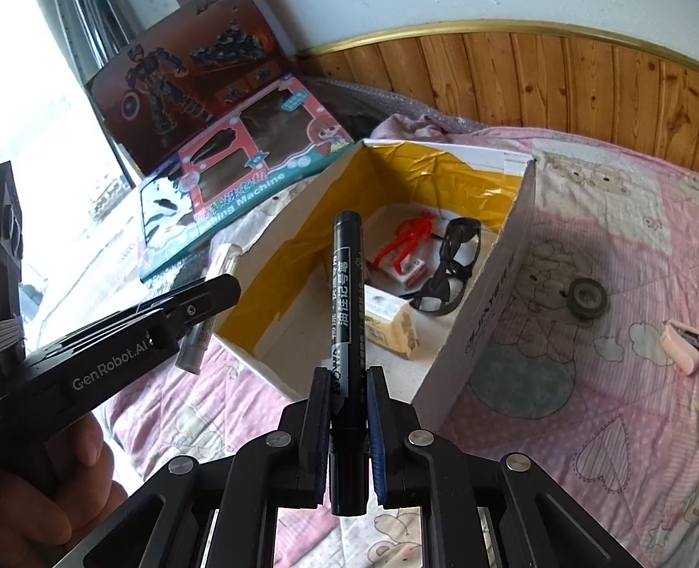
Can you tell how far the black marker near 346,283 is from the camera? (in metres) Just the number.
0.134

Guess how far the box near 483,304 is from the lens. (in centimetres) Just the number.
21.8

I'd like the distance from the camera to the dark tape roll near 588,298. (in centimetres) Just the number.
27.0

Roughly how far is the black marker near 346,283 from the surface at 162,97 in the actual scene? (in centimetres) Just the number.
74.3

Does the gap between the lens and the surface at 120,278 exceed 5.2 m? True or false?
False.

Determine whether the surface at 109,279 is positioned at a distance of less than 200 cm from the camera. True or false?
False.

